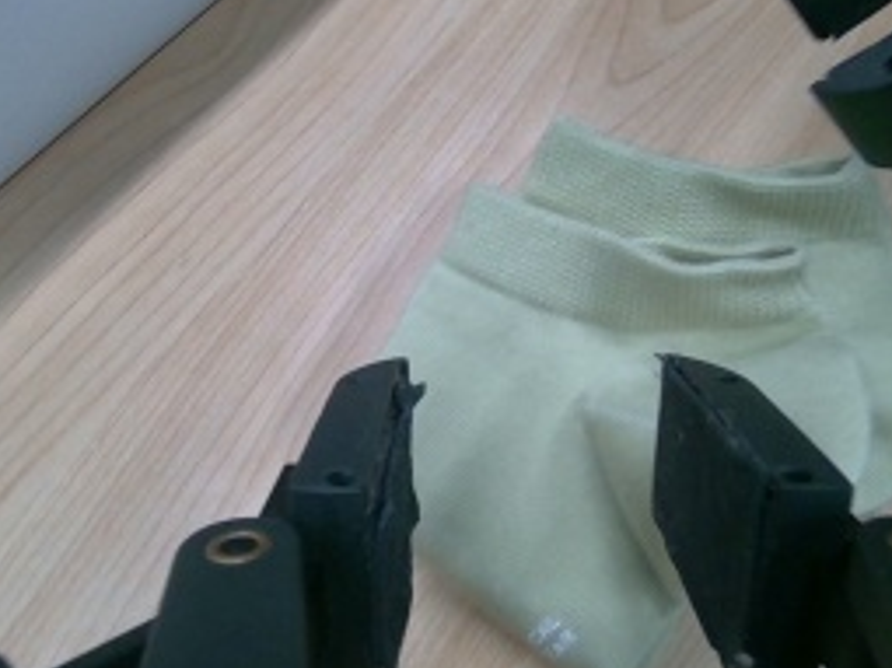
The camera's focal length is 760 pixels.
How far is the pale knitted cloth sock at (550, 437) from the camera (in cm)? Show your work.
True span ≈ 8.4 cm
Endpoints: (443, 569), (706, 245)
Span in pixels = √((706 − 443)² + (569 − 245)²) = 417 px
Depth = focal length × true span / span in pixels = 760 × 8.4 / 417 = 15.3 cm
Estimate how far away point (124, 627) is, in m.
0.155
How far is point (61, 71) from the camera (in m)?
0.176
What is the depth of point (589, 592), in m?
0.142
